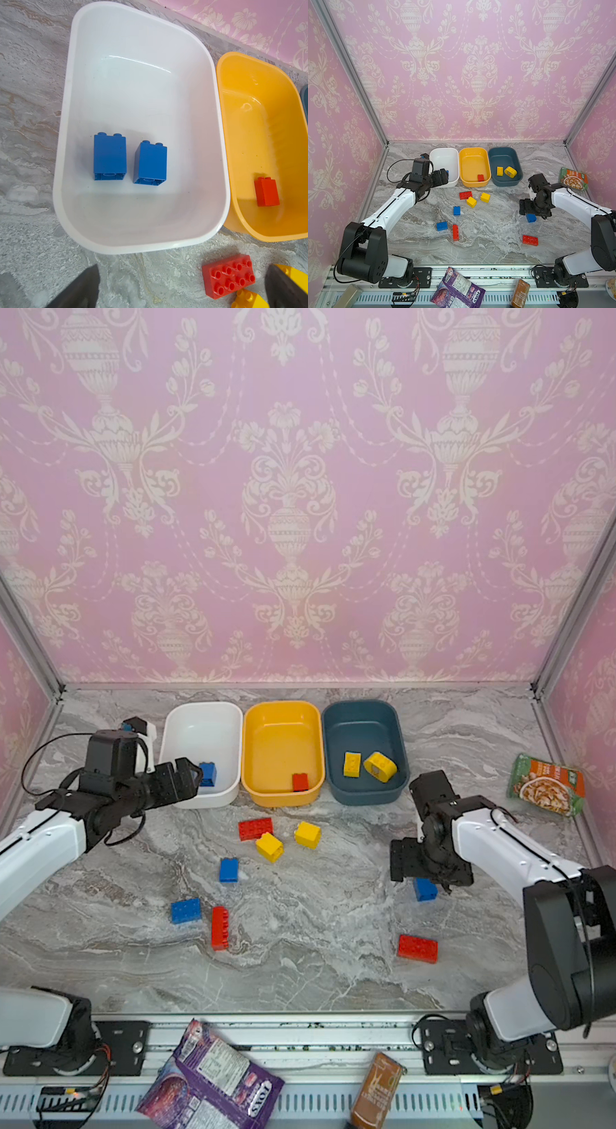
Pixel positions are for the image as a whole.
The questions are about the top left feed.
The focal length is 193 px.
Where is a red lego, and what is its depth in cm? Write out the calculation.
Pixel: (266, 191)
Edge pixels: (255, 193), (277, 190)
Apparent span = sqrt((277 - 255)^2 + (193 - 190)^2) = 22 px
Physical span ≈ 3.6 cm
Depth = focal length * physical span / apparent span = 193 * 3.6 / 22 = 31.6 cm
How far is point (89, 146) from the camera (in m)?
0.223
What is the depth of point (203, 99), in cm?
25.9
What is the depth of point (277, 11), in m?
0.368
